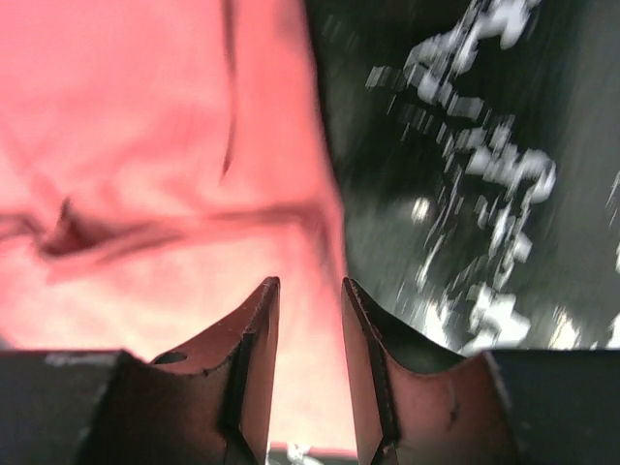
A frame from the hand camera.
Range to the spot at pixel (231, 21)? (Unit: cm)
About 12.5cm.

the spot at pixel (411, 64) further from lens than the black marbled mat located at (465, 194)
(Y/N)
N.

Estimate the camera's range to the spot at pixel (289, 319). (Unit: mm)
About 194mm.

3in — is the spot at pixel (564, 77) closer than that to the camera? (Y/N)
N.

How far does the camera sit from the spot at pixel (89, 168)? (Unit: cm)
About 16.6cm.

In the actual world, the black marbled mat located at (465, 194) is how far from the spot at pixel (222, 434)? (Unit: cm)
About 12.3cm.

